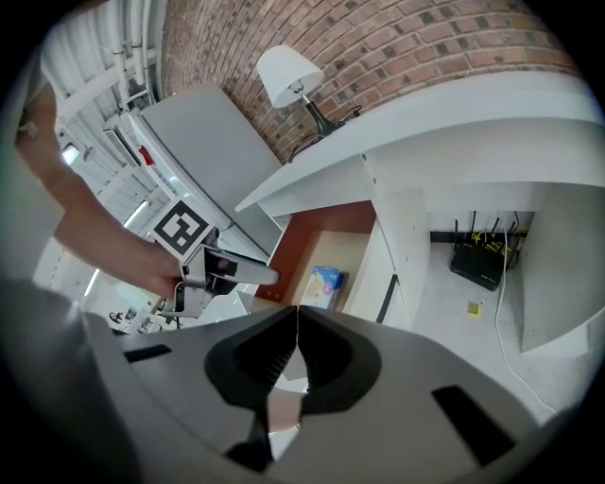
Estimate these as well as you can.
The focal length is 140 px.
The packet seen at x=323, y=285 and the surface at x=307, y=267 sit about 109 mm from each other.
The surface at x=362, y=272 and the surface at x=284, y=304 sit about 323 mm from each other.
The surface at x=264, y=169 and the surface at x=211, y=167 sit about 311 mm from each other.
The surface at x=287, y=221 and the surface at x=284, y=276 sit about 176 mm from each other.
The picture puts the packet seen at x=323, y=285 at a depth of 334 mm.
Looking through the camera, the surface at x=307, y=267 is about 435 mm away.
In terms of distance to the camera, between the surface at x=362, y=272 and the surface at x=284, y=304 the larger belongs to the surface at x=284, y=304.
